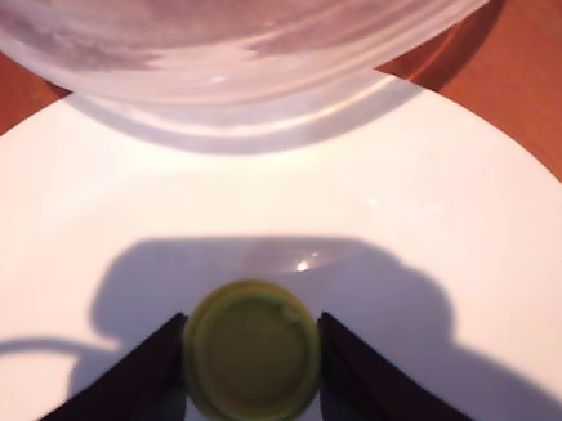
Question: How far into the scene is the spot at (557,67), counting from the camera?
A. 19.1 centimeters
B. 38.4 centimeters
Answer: A. 19.1 centimeters

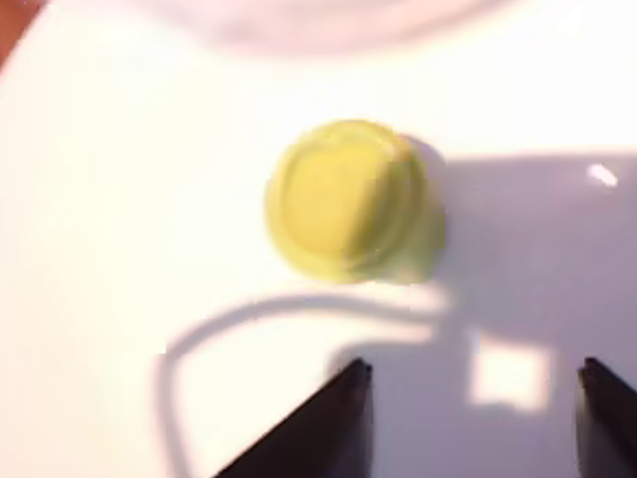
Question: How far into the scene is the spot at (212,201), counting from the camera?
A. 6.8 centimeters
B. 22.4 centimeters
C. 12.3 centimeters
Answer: B. 22.4 centimeters

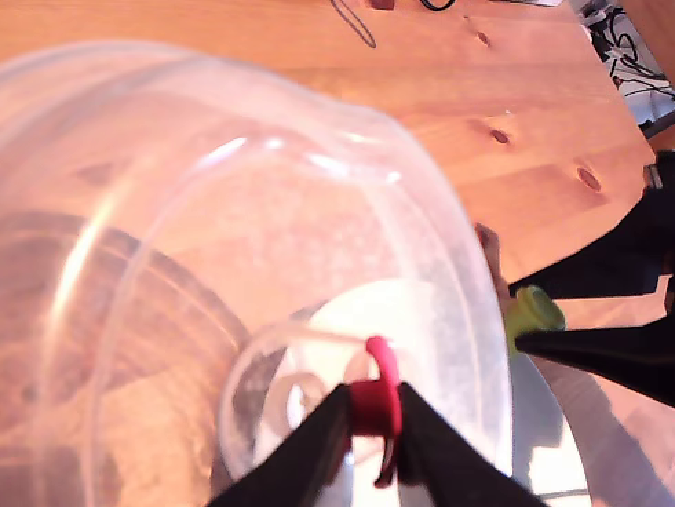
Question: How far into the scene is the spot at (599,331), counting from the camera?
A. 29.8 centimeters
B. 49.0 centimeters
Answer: A. 29.8 centimeters

